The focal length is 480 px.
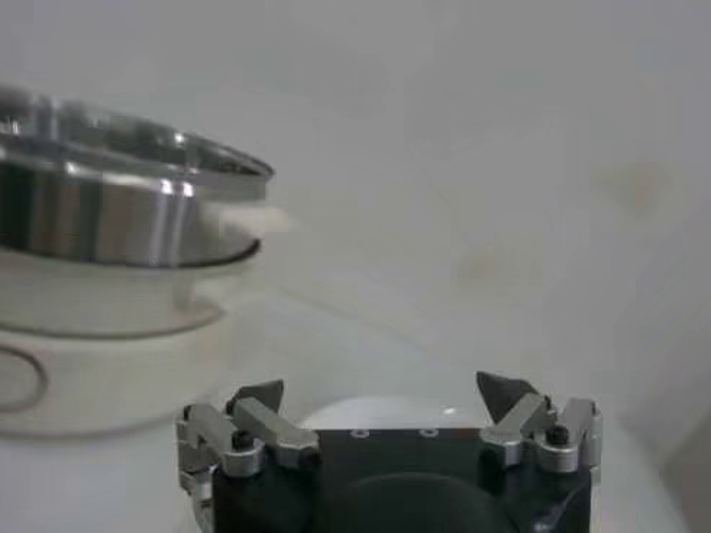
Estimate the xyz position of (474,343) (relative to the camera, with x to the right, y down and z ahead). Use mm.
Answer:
(169, 110, 678)

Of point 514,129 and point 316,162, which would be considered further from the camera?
point 316,162

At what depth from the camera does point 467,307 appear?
2.216 feet

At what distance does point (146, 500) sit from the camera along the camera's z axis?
317mm

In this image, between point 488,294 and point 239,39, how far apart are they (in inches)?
20.14

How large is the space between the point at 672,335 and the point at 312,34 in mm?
638

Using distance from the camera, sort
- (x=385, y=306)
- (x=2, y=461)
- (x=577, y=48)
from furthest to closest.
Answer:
(x=385, y=306), (x=577, y=48), (x=2, y=461)

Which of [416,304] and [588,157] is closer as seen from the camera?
[588,157]

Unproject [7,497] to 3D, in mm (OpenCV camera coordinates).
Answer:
(-201, 134, 278)

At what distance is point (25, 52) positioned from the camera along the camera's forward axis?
1.542ft

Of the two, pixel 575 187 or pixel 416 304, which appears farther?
pixel 416 304

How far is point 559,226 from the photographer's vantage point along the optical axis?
24.68 inches

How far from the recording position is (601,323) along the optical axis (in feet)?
2.055

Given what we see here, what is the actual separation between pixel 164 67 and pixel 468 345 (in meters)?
0.526

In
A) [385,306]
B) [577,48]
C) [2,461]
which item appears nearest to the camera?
[2,461]

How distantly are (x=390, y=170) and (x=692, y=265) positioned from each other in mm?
407

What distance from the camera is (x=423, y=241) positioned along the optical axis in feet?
2.237

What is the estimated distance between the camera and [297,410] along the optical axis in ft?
1.561

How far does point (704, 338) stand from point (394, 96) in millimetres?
512

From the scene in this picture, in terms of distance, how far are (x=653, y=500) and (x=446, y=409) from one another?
303mm

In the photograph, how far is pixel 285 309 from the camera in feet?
2.175

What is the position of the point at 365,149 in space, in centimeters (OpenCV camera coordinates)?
(1.5, -16.7, 69.2)

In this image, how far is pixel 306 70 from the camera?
0.704 meters
